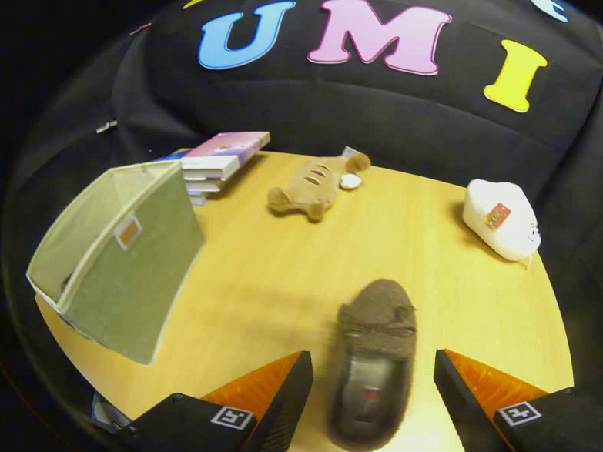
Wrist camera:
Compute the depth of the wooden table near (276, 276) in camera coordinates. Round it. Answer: Roughly 0.38 m.
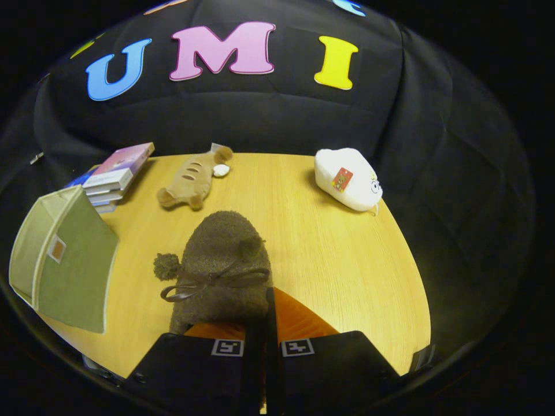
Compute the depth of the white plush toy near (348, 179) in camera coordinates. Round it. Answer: Roughly 0.35 m.
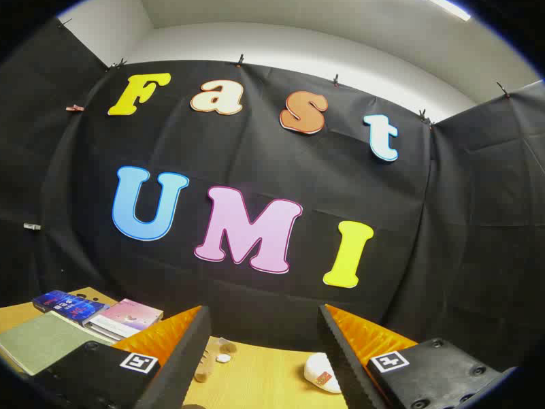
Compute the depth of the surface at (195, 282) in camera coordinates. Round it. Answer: Roughly 0.79 m.
